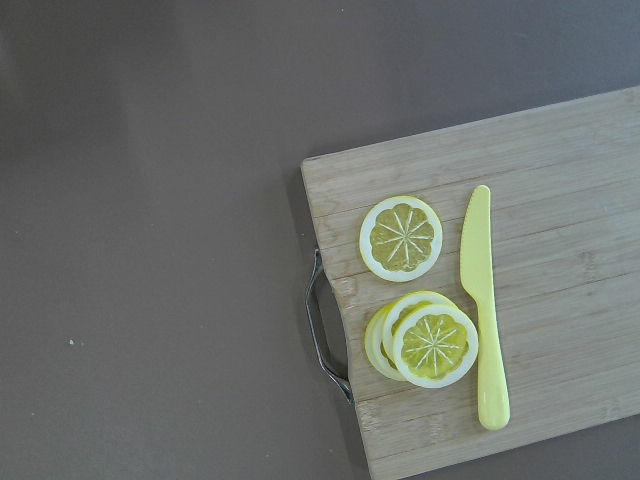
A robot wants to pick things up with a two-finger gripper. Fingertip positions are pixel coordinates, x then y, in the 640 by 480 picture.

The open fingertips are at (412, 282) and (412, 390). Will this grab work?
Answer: Yes

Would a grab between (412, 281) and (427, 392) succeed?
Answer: Yes

